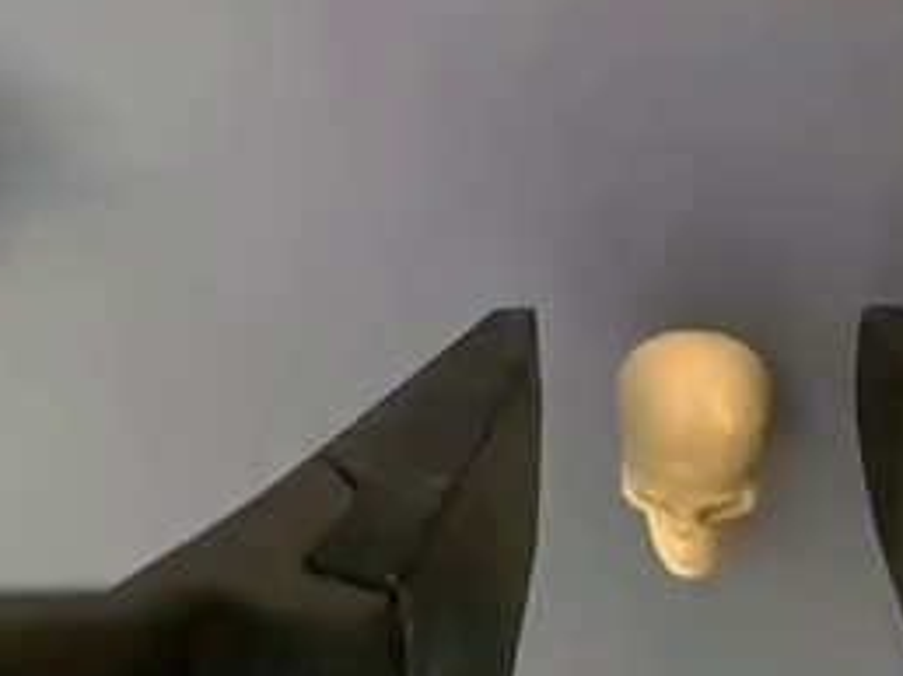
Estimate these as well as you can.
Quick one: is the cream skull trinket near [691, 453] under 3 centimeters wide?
yes
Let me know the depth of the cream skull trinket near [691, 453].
approx. 10 centimeters
